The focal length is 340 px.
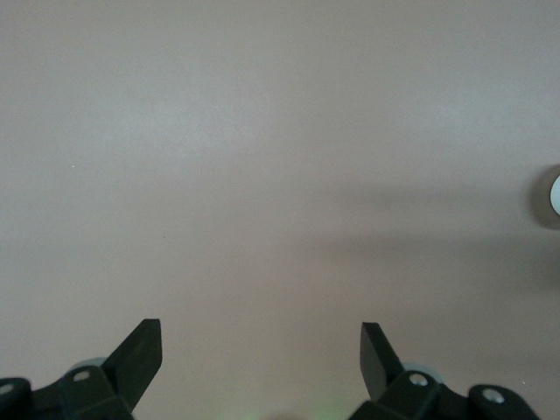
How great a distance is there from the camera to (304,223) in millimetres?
620

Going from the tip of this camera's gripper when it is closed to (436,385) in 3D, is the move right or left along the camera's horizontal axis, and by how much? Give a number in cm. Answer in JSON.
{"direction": "right", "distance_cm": 5.7}

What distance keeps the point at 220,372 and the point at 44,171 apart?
0.503 m

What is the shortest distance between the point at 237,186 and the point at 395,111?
0.308 m

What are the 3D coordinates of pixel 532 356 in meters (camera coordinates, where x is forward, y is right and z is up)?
(0.648, 0.481, -0.275)

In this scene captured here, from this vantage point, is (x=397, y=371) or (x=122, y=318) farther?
(x=122, y=318)

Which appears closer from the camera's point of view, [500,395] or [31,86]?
[500,395]

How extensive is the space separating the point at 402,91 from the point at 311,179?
0.217m

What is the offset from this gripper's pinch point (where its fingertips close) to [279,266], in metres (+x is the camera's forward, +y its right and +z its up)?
(0.469, 0.004, -0.036)

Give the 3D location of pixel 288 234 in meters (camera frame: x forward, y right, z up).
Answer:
(0.623, 0.010, -0.037)

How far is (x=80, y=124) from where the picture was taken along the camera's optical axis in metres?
0.599

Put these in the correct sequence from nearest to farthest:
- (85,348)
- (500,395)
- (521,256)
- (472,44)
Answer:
(500,395)
(472,44)
(521,256)
(85,348)

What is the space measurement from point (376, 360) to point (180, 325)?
1.974 ft

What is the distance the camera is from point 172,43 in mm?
575

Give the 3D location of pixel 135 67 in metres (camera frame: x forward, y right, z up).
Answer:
(0.582, -0.255, 0.253)

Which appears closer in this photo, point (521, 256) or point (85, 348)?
point (521, 256)

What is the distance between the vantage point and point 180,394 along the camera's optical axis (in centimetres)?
67.7

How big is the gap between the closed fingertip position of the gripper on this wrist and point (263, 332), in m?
0.519

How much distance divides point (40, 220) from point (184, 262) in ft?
0.913

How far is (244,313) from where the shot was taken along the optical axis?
64.9 centimetres

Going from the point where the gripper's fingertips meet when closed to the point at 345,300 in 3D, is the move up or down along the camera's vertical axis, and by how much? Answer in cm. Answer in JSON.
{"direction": "down", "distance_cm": 10.2}

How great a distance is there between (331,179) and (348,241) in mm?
117

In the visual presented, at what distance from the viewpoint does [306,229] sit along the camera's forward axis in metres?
0.622

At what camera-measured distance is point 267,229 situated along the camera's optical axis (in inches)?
24.52

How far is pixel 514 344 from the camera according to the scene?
2.119 ft

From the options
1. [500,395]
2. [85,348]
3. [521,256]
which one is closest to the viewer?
[500,395]

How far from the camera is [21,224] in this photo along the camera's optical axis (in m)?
0.629
